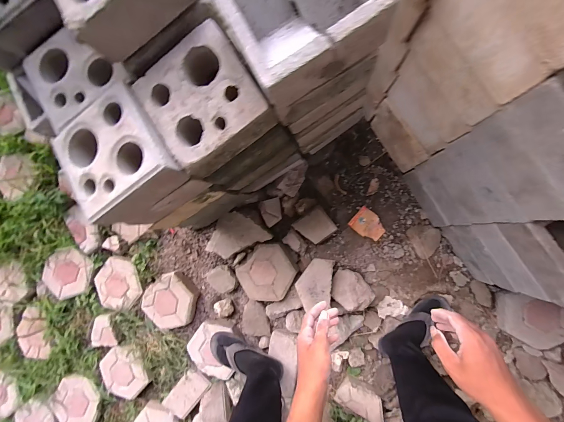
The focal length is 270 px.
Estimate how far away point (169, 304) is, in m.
0.980
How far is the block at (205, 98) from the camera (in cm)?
52.0
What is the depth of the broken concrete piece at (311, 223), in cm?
92.7
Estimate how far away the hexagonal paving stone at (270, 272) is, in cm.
95.3
